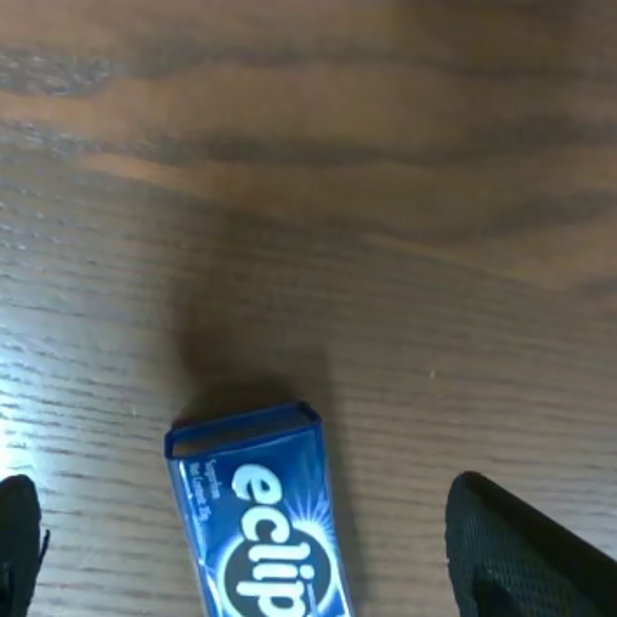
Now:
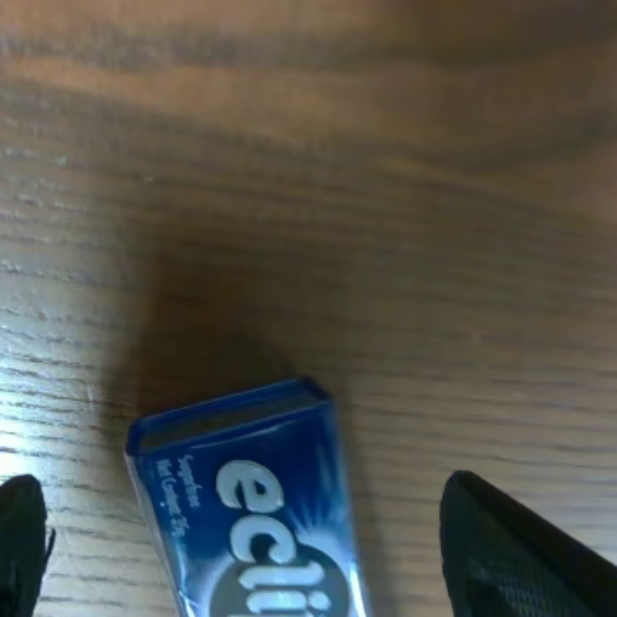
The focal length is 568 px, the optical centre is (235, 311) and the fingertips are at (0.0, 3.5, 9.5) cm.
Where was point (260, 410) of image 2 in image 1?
[267, 427]
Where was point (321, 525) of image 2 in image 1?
[310, 515]
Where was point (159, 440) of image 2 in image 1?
[189, 447]
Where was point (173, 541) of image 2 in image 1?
[199, 523]
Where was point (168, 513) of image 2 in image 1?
[196, 502]
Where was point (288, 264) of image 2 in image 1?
[289, 313]
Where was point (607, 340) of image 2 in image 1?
[536, 378]
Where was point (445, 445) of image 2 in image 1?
[408, 457]
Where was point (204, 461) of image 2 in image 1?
[224, 464]
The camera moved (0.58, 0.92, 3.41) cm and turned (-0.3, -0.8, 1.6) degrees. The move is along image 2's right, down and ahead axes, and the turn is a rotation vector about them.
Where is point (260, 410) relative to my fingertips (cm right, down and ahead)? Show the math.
Match in image 1: (267, 427)
Lens distortion: small
With the camera's turn undone = (267, 427) rotated by (0.3, 0.8, -1.6) degrees = (278, 423)
Shift in x = 278 - 260 = 18 px
Pixels from centre = 278 - 235 = 43 px
Depth = (focal length · move right - pixels from centre · move ahead) / shift = (568 · 0.58 - 43 · 3.41) / 18 = (329.44 - 146.63) / 18 = 182.81 / 18 = 10.2 cm
Right of the camera = (x - centre x) · depth / focal length = (260 - 235) · 10.2 / 568 = 0.4 cm
Down from the camera = (y - centre y) · depth / focal length = (410 - 311) · 10.2 / 568 = 1.8 cm
From the fingertips = (right, down, depth) - fingertips = (0.4, 1.8, 10.2) - (0.0, 3.5, 9.5) = (0.4, -1.7, 0.7) cm
Between the fingers? maybe
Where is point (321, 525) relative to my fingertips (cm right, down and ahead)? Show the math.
Match in image 1: (310, 515)
Lens distortion: small
With the camera's turn undone = (310, 515) rotated by (0.3, 0.8, -1.6) degrees = (324, 510)
Shift in y = 510 - 525 = -15 px
Pixels from centre = 510 - 311 = 199 px
Depth = (focal length · move down - pixels from centre · move ahead) / shift = (568 · 0.92 - 199 · 3.41) / (-15) = (522.56 - 678.59) / (-15) = -156.03 / (-15) = 10.4 cm
Right of the camera = (x - centre x) · depth / focal length = (321 - 235) · 10.4 / 568 = 1.6 cm
Down from the camera = (y - centre y) · depth / focal length = (525 - 311) · 10.4 / 568 = 3.9 cm
From the fingertips = (right, down, depth) - fingertips = (1.6, 3.9, 10.4) - (0.0, 3.5, 9.5) = (1.6, 0.4, 0.9) cm
Between the fingers? maybe
